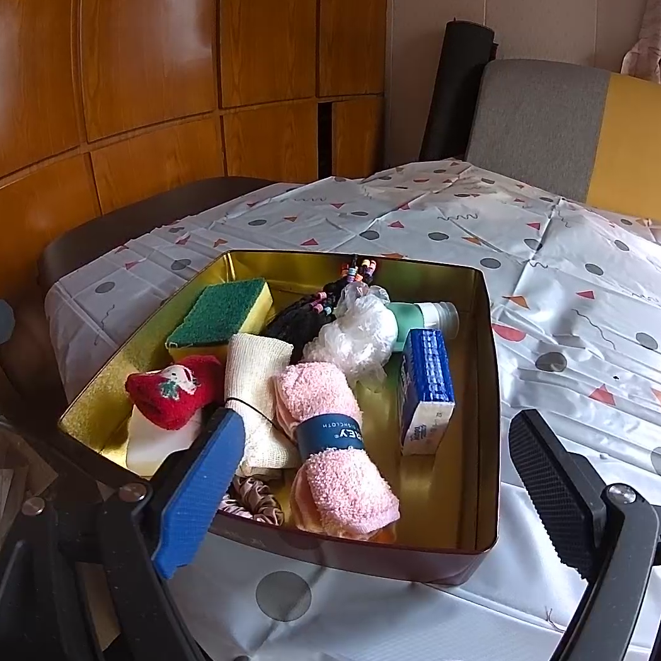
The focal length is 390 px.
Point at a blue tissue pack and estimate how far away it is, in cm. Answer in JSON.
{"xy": [426, 392], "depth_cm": 22.1}
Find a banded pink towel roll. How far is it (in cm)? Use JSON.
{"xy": [335, 446], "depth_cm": 20.8}
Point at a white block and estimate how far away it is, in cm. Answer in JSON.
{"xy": [152, 443], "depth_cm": 21.9}
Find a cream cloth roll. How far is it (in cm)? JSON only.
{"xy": [259, 389], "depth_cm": 24.5}
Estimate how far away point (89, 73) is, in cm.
56.3
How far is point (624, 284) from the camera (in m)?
0.487
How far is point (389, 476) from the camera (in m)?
0.236
